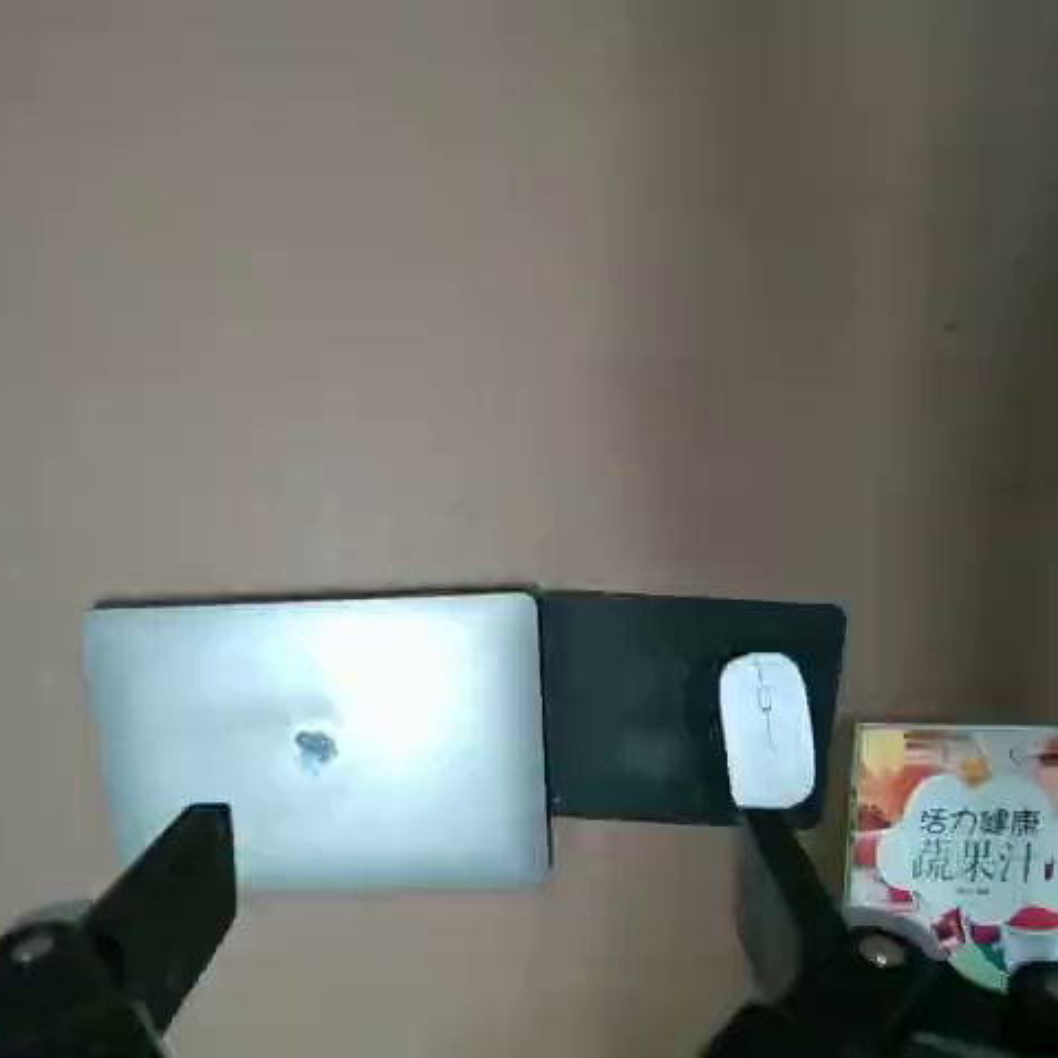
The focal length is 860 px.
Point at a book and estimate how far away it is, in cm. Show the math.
Pixel: (979, 849)
Opposite edges: (970, 960), (986, 725)
Span in pixels = √((986 - 970)² + (960 - 725)²) = 236 px
True span ≈ 17.0 cm
Depth = focal length · true span / span in pixels = 860 · 17.0 / 236 = 61.9 cm
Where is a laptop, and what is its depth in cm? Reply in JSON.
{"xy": [316, 741], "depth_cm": 57.9}
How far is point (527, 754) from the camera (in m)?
0.580
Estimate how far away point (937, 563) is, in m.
0.569
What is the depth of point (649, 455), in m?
0.557
